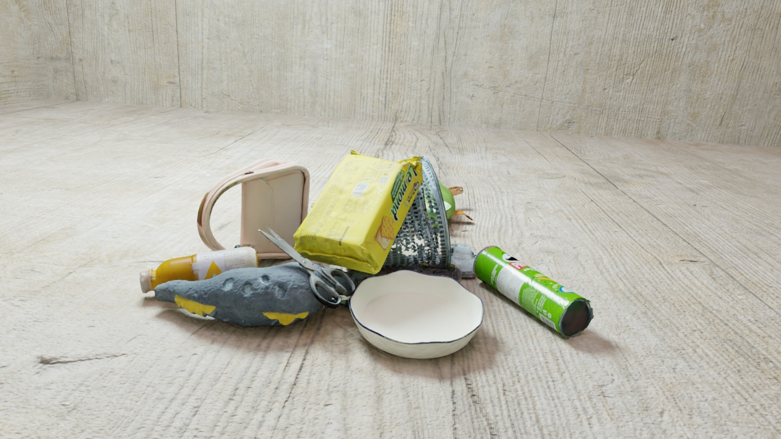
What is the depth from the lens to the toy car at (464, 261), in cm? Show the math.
Edges: (463, 243), (463, 278)
Real size across the view ≈ 6.9 cm
Size in pixels = 278 − 243 = 35 px
Focal length ≈ 560 px
Depth = focal length × real size / size in pixels = 560 × 6.9 / 35 = 110.4 cm
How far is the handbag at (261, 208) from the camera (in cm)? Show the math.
Edges: (198, 209), (308, 208)
Real size across the view ≈ 20.8 cm
Size in pixels = √((308 − 198)² + (209 − 208)²) = 110 px
Depth = focal length × real size / size in pixels = 560 × 20.8 / 110 = 105.9 cm
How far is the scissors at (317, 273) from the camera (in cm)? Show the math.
Edges: (268, 227), (337, 307)
Real size across the view ≈ 16.2 cm
Size in pixels = √((337 − 268)² + (307 − 227)²) = 106 px
Depth = focal length × real size / size in pixels = 560 × 16.2 / 106 = 85.6 cm
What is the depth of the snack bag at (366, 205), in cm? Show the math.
Edges: (294, 248), (419, 157)
Real size across the view ≈ 26.3 cm
Size in pixels = √((419 − 294)² + (248 − 157)²) = 155 px
Depth = focal length × real size / size in pixels = 560 × 26.3 / 155 = 95.0 cm
